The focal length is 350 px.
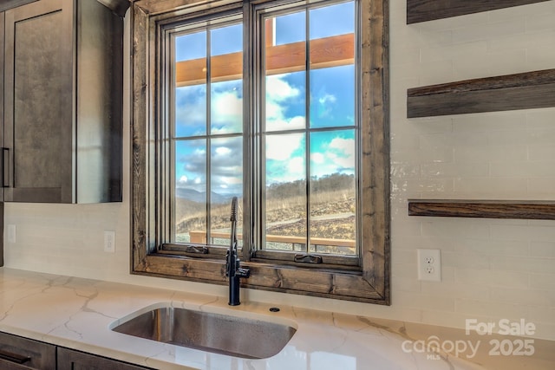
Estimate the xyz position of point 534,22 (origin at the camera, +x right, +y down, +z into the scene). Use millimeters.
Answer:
(874, -554, 1205)

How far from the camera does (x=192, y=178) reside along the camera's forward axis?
1891 millimetres

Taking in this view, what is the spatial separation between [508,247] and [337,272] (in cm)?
61

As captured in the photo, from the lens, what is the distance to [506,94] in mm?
1077

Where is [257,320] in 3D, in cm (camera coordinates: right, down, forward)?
(-8, 54, 142)

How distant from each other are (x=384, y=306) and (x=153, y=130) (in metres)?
1.40

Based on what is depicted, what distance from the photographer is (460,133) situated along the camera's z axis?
1285 millimetres

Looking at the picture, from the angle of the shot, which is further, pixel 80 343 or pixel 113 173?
pixel 113 173

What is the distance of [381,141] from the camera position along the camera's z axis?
1.38m

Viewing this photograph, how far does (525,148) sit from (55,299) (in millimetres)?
1970

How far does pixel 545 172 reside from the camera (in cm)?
118

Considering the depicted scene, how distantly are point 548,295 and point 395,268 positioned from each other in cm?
49

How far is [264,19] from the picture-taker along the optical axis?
1711mm

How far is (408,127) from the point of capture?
1351 millimetres

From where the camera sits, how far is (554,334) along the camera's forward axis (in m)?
1.17

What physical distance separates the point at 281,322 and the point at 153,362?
51 centimetres

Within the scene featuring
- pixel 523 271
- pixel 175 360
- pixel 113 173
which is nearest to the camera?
pixel 175 360

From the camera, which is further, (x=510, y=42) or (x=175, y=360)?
(x=510, y=42)

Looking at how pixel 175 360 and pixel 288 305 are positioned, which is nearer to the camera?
pixel 175 360

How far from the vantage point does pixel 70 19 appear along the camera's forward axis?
1632mm

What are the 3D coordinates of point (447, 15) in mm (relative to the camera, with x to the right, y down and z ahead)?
(593, -595, 1240)

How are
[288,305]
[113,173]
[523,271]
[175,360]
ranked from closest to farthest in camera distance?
[175,360] → [523,271] → [288,305] → [113,173]

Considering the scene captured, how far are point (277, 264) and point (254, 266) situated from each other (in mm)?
106
